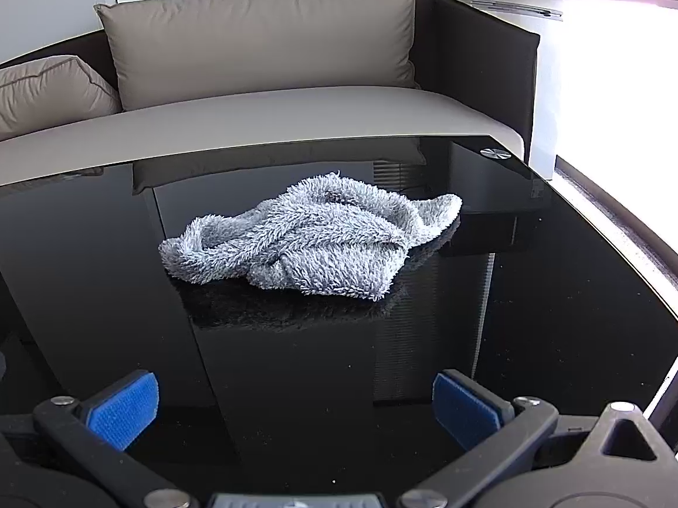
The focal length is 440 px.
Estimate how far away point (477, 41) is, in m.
0.92
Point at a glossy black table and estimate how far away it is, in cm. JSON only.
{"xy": [299, 401], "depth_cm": 21.2}
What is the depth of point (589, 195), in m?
1.51
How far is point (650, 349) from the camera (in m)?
0.20
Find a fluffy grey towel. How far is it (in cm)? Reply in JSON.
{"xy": [314, 239], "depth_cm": 27.8}
